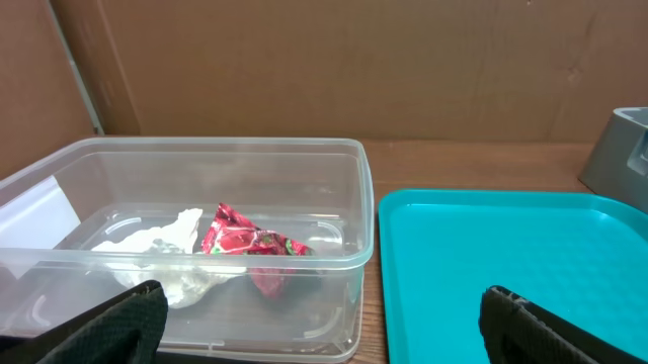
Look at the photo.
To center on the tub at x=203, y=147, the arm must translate left.
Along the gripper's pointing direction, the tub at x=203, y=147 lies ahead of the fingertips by 10.6 inches.
